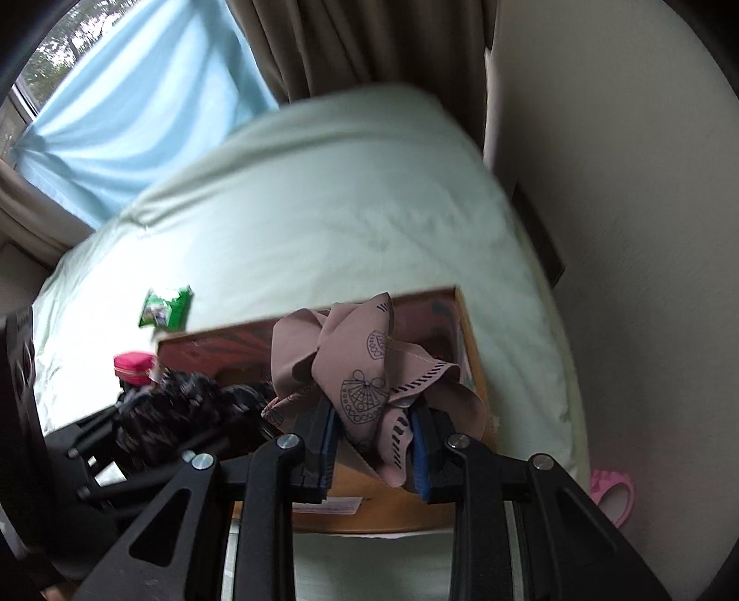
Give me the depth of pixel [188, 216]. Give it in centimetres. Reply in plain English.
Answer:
The distance between the lens and pixel [188, 216] is 47.0 centimetres.
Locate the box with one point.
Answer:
[467, 333]
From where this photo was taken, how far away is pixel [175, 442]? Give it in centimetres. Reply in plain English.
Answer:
Relative to the camera, pixel [175, 442] sits at a depth of 10.7 centimetres.
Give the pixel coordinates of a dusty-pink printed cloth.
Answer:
[365, 370]
